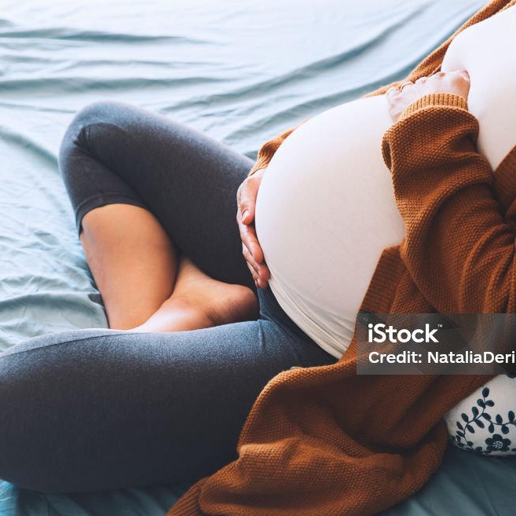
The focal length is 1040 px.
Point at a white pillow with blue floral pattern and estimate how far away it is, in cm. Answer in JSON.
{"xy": [508, 413], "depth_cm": 131.5}
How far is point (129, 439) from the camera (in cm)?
132.1
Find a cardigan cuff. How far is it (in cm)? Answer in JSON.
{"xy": [435, 103], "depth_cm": 137.8}
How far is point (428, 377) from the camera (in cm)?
133.4
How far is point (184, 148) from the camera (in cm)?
167.0
